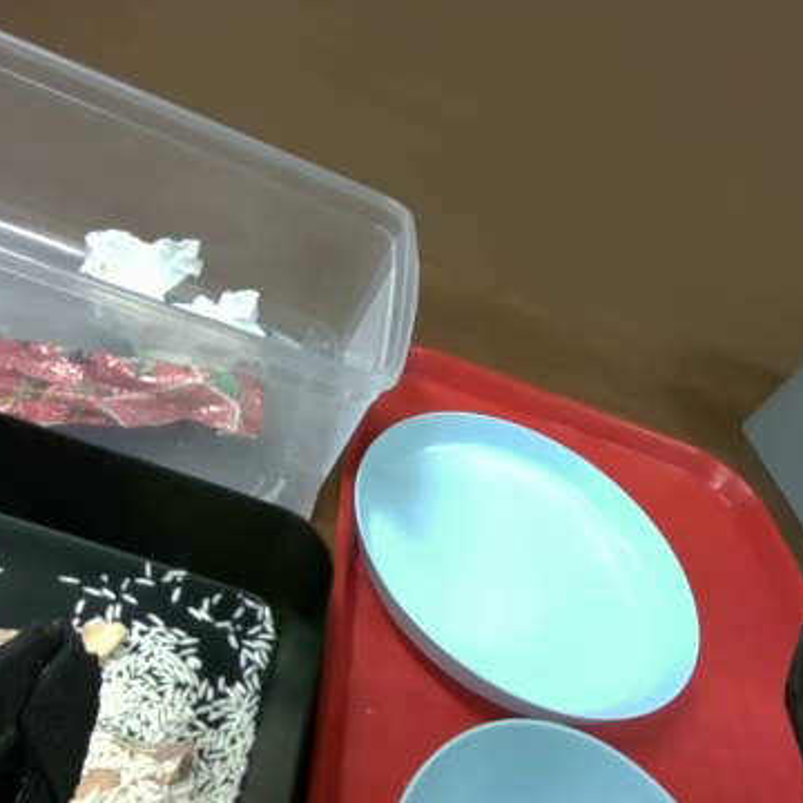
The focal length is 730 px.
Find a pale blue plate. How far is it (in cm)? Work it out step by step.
Position in the image: (527, 576)
Opposite edges: (373, 446), (673, 696)
Size in the image = sqrt((673 - 373)^2 + (696 - 446)^2) = 391 px
Actual size ≈ 18.2 cm
Distance = focal length * actual size / size in the image = 730 * 18.2 / 391 = 34.0 cm
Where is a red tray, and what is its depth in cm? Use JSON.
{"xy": [712, 746], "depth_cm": 32.7}
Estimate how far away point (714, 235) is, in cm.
60.8
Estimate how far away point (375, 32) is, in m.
0.507
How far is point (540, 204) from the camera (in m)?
0.585
